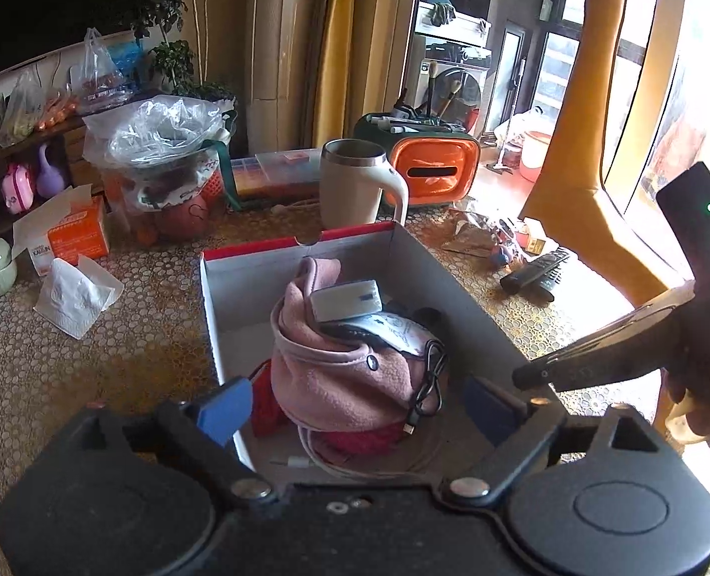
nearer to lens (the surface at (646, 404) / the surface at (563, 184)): The surface at (646, 404).
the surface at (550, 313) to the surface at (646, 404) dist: 183 millimeters.
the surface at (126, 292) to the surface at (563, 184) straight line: 967 millimeters.
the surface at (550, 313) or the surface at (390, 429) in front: The surface at (390, 429).
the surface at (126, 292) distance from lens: 407 millimeters.
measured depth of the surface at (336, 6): 1203 millimeters.
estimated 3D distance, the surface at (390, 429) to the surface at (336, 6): 1577 millimeters.
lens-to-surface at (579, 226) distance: 818 millimeters.
